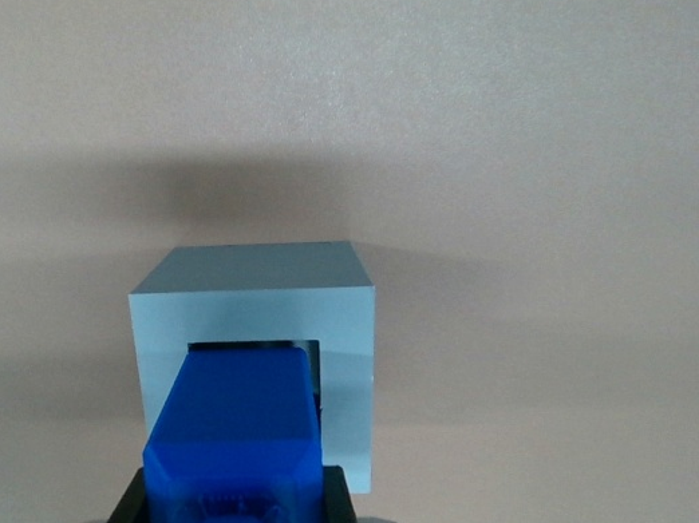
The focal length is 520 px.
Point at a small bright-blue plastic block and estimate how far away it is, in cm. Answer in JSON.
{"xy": [233, 448], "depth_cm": 13.6}
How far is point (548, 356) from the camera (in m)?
0.277
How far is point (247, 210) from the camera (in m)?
0.256
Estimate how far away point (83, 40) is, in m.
0.233
